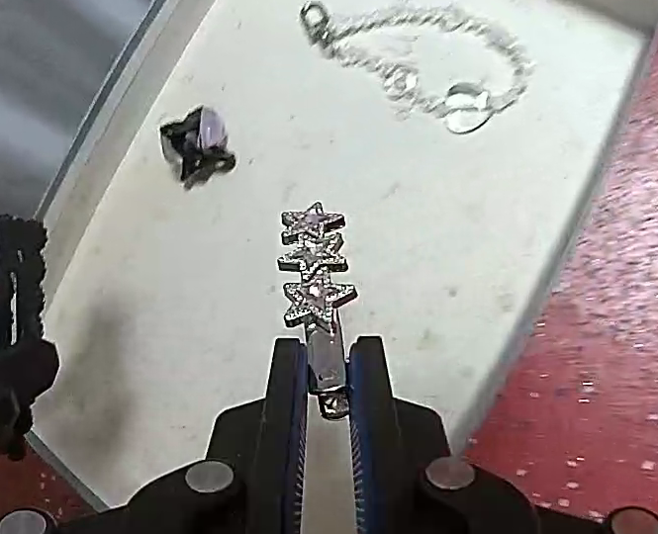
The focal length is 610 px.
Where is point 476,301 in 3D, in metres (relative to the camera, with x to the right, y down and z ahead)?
(0.055, 0.013, 0.224)

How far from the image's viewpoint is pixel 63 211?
27.2 centimetres

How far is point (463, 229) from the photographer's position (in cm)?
22.8

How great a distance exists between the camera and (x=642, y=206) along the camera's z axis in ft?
0.690

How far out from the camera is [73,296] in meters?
0.287

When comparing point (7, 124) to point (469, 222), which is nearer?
point (469, 222)

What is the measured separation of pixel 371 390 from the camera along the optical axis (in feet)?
0.335

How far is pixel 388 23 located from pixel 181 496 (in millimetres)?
225

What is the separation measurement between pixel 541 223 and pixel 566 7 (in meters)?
0.094

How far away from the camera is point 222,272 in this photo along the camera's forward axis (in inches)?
10.17

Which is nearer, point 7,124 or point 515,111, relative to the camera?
point 515,111

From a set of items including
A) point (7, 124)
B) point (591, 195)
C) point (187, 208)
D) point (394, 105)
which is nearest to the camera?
point (591, 195)

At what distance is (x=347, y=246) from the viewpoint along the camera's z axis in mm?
242

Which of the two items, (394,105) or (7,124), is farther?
(7,124)

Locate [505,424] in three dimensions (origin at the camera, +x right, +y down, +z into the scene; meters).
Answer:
(0.066, 0.060, 0.217)

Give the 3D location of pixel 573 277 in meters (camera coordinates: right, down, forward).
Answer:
(0.092, 0.005, 0.217)

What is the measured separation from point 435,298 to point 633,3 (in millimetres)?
141

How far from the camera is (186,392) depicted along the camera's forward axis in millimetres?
257

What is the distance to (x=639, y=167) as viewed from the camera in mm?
213

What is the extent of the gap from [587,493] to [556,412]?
3.5 cm

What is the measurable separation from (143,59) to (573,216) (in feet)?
0.668

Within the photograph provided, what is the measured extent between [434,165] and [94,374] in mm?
184

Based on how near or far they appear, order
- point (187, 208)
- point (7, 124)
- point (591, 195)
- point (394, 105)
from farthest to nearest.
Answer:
point (7, 124)
point (187, 208)
point (394, 105)
point (591, 195)
